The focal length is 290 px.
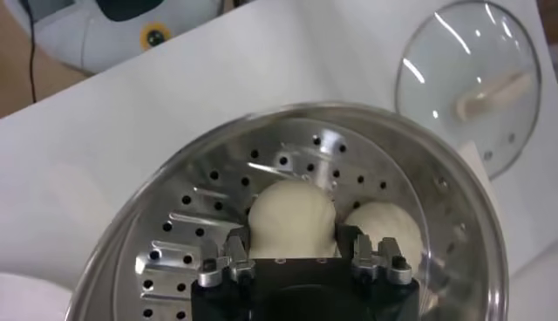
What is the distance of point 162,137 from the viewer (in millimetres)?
349

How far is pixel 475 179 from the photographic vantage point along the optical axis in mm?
199

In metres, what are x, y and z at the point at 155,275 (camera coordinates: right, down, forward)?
(-0.095, 0.083, 0.216)

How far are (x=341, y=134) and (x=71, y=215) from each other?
0.316 meters

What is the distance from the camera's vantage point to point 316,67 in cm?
39.4

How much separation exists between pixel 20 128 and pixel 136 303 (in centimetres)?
24.7

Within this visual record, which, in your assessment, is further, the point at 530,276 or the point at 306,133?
the point at 530,276

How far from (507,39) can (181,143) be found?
1.804ft

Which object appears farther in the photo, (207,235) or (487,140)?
(487,140)

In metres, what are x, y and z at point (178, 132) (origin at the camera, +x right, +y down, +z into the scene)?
(-0.127, -0.041, 0.354)

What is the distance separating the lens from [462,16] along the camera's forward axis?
449 mm

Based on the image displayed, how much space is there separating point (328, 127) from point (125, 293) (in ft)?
0.658

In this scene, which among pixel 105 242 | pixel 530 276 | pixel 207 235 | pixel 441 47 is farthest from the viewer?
pixel 530 276

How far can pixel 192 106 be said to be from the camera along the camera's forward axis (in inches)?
13.99

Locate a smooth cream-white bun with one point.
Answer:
(292, 218)

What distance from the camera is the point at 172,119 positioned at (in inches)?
13.79

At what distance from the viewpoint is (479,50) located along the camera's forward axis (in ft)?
1.519

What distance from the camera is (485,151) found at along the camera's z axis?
19.02 inches
